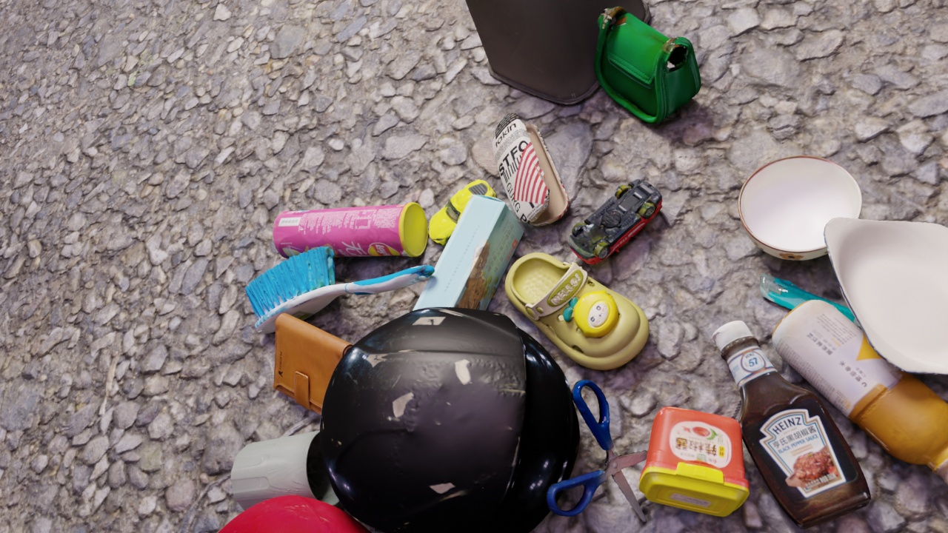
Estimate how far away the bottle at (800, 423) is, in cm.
64.3
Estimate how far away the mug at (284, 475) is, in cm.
78.6
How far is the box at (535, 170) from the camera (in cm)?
87.9
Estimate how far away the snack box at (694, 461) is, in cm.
63.8
